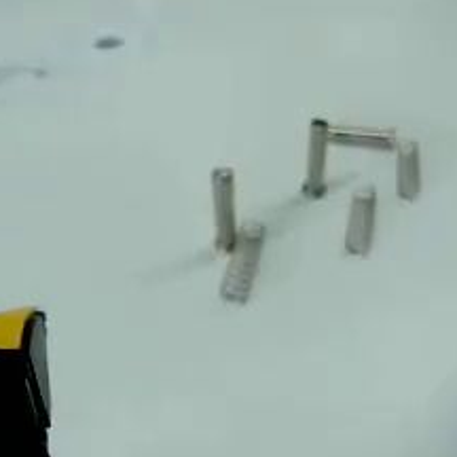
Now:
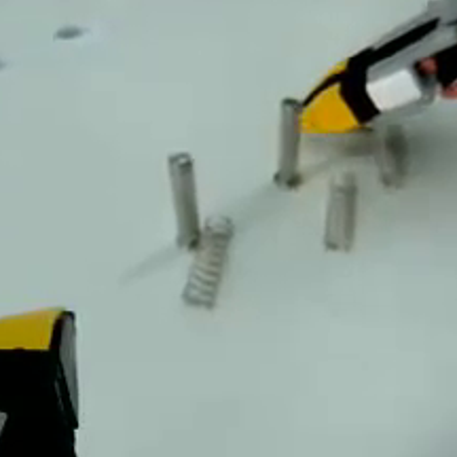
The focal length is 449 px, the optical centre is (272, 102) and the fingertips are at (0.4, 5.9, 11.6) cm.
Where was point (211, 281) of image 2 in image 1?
[245, 281]
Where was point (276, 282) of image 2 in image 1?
[303, 283]
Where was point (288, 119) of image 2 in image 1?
[317, 136]
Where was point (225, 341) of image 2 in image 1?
[255, 339]
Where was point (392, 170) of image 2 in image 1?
[408, 182]
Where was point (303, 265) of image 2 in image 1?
[327, 268]
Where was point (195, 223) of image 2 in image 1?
[232, 228]
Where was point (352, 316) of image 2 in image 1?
[368, 313]
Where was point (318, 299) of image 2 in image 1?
[340, 299]
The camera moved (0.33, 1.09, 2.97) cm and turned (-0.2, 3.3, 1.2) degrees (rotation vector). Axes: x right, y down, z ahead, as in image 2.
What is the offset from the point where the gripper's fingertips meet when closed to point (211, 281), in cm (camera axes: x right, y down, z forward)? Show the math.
Same point in image 1: (245, 281)
Lens distortion: too large to triangulate
Depth by eye ≈ 21.1 cm
Right of the camera ≈ -3.1 cm
Down from the camera ≈ 9.0 cm
From the fingertips = (right, down, depth) - fingertips = (-3.1, 9.0, 21.1) - (0.4, 5.9, 11.6) = (-3.5, 3.1, 9.5) cm
Between the fingers? no
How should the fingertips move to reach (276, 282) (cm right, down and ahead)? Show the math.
Same point in image 1: (303, 283)
Lens distortion: too large to triangulate
Depth by eye ≈ 21.5 cm
Right of the camera ≈ 0.2 cm
Down from the camera ≈ 9.1 cm
From the fingertips = (right, down, depth) - fingertips = (0.2, 9.1, 21.5) - (0.4, 5.9, 11.6) = (-0.2, 3.2, 9.9) cm
Between the fingers? no
